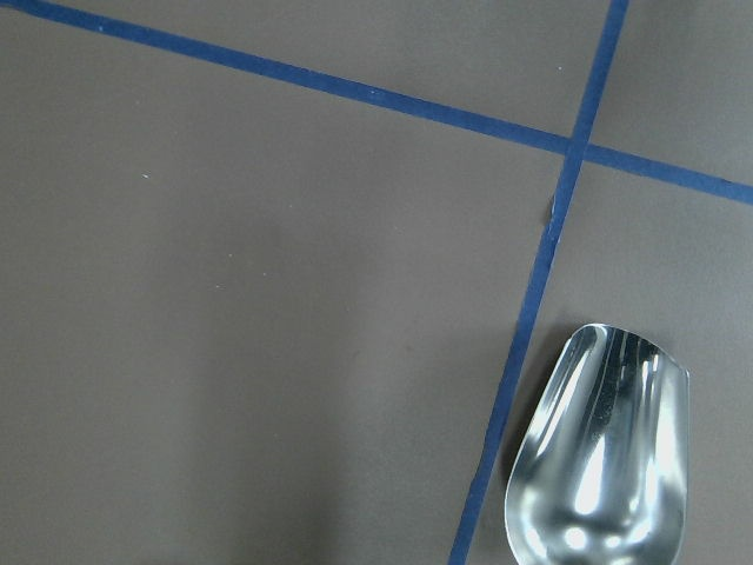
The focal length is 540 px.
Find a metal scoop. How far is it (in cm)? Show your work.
Pixel: (602, 452)
Edge pixels: (521, 444), (687, 444)
Apparent size = 687 - 521 = 166 px
Real size ≈ 9.3 cm
Distance = focal length * real size / apparent size = 540 * 9.3 / 166 = 30.3 cm
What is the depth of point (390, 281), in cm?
32.2
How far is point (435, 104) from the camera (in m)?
0.32
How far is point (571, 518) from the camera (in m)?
0.30
